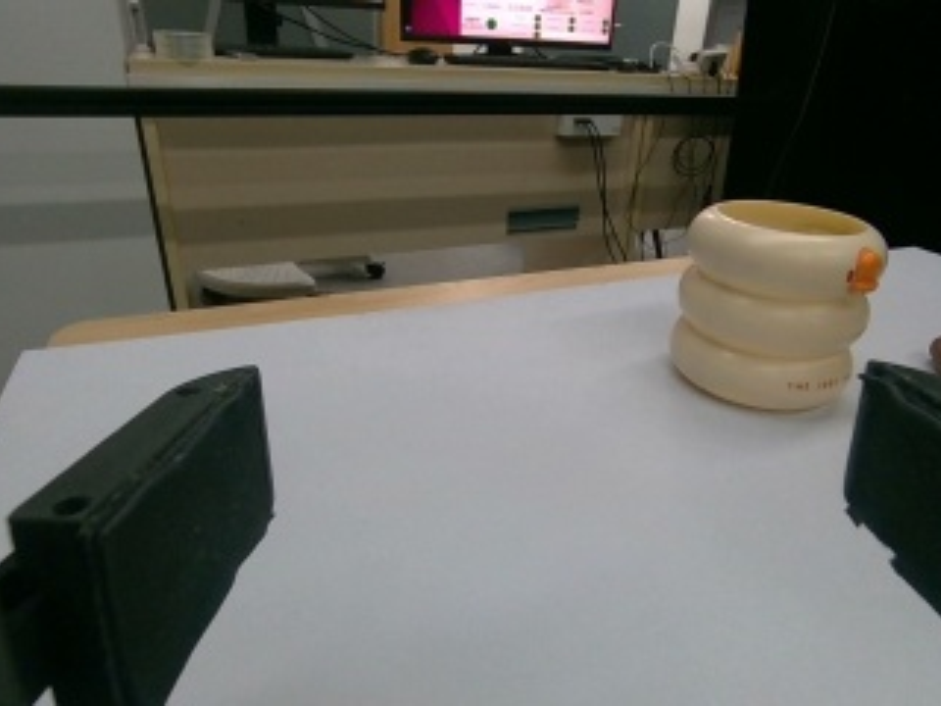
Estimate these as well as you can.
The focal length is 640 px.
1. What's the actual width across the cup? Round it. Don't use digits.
Ten centimetres
